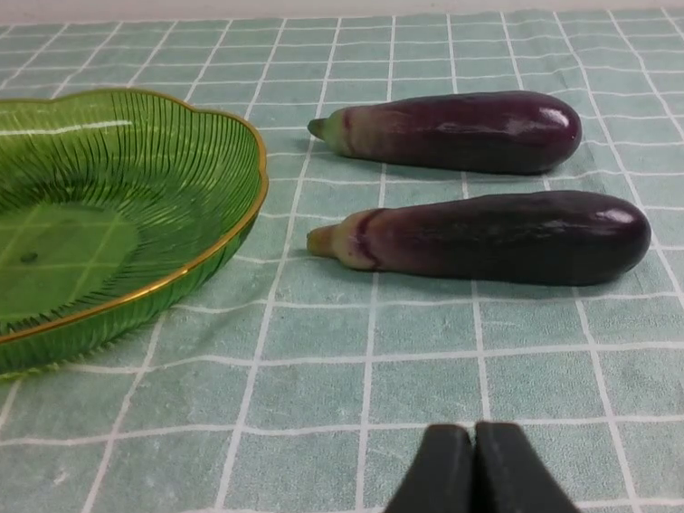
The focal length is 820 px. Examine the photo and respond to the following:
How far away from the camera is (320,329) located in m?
0.379

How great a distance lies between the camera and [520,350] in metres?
0.352

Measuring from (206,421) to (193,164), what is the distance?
0.201 m

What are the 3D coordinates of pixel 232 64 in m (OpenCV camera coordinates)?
(-0.087, -0.155, 0.684)

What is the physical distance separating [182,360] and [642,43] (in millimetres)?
495

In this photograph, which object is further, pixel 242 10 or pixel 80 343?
pixel 242 10

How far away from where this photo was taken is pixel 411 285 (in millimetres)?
402

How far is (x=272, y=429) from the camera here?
329 mm

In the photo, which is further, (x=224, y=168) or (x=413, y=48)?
(x=413, y=48)

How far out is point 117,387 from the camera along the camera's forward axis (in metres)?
0.358

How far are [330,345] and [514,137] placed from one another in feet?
0.585

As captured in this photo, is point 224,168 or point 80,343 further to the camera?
point 224,168

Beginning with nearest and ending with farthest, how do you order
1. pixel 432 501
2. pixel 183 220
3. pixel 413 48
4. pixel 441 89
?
pixel 432 501
pixel 183 220
pixel 441 89
pixel 413 48

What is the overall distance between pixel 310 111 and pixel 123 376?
287mm

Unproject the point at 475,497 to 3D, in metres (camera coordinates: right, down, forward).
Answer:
(0.016, 0.028, 0.095)

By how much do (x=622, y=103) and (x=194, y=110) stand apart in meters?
0.294

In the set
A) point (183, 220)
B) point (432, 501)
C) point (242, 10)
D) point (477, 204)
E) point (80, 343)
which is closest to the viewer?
point (432, 501)

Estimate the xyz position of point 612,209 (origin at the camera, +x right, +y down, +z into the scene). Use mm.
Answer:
(127, -22, 375)

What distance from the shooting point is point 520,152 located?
469 millimetres

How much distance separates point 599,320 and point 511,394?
0.213 feet

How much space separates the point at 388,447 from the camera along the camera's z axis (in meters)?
0.314

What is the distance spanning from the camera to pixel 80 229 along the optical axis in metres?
0.474

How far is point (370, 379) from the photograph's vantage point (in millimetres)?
348
